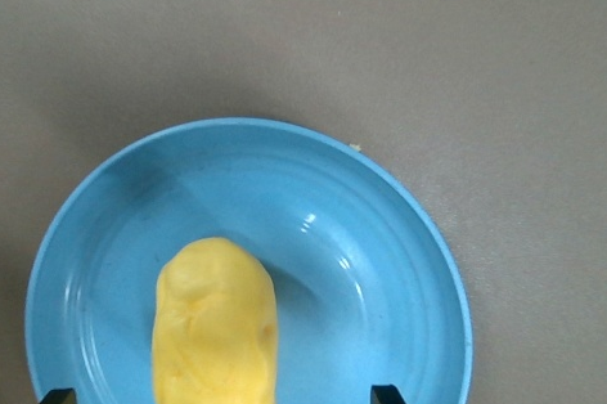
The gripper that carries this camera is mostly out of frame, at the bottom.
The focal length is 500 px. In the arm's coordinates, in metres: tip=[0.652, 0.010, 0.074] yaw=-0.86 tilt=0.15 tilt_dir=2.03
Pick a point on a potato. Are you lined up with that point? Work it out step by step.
Potato: pixel (214, 350)
Spot straight below the gripper: (236, 376)
Offset right in the picture ~ -0.008 m
Offset up in the picture ~ 0.009 m
Picture right, in the arm's axes = (cos(yaw), sin(yaw)) = (cos(-0.86), sin(-0.86)) = (0.652, -0.758)
Picture up, in the arm's axes = (-sin(yaw), cos(yaw)) = (0.758, 0.652)
Move = offset right * picture right + offset up * picture up = -0.008 * (0.652, -0.758) + 0.009 * (0.758, 0.652) = (0.002, 0.012) m
Goal = tip + move = (0.652, 0.010) + (0.002, 0.012) = (0.654, 0.022) m
Distance to move = sqrt(0.002**2 + 0.012**2) = 0.012 m
Lined up (within 0.02 m)? 0.012 < 0.02, so yes
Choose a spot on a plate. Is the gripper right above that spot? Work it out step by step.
Plate: pixel (383, 282)
Spot straight below the gripper: (236, 376)
Offset right in the picture ~ 0.058 m
Offset up in the picture ~ 0.027 m
Picture right, in the arm's axes = (cos(yaw), sin(yaw)) = (cos(-0.86), sin(-0.86)) = (0.652, -0.758)
Picture up, in the arm's axes = (-sin(yaw), cos(yaw)) = (0.758, 0.652)
Move = offset right * picture right + offset up * picture up = 0.058 * (0.652, -0.758) + 0.027 * (0.758, 0.652) = (0.058, -0.026) m
Goal = tip + move = (0.652, 0.010) + (0.058, -0.026) = (0.710, -0.016) m
Distance to move = sqrt(0.058**2 + (-0.026)**2) = 0.064 m
Lined up (within 0.02 m)? 0.064 >= 0.02, so no
